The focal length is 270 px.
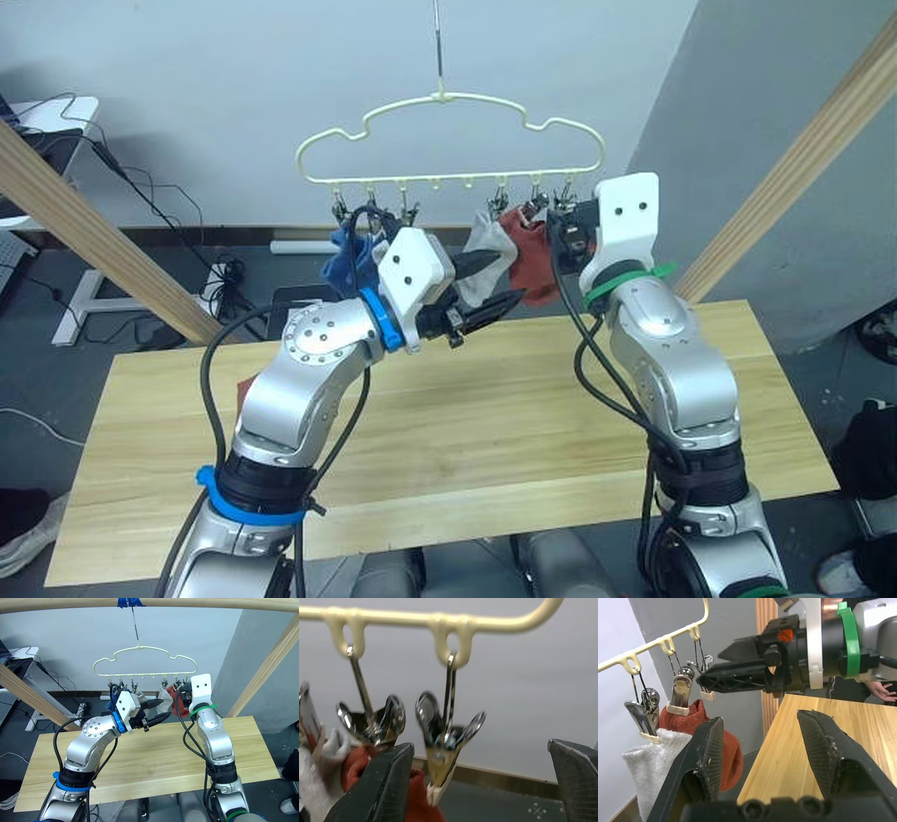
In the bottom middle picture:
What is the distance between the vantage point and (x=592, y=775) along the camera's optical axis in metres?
0.073

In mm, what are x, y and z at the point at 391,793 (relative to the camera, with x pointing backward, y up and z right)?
(-75, -24, -16)

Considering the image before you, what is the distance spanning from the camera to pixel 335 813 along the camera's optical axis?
6.5cm

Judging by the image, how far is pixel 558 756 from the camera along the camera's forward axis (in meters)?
0.100

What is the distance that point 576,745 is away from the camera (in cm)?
9.3

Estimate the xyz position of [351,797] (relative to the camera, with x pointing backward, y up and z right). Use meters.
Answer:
(-0.069, -0.023, -0.025)

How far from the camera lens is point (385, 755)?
8.8cm

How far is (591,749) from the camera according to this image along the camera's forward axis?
8.7 cm

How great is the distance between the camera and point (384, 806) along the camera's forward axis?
0.070 metres

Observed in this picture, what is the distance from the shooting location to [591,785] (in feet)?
0.238

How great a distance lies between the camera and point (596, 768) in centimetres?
7.2

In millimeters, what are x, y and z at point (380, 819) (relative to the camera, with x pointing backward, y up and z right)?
(-67, -28, -17)
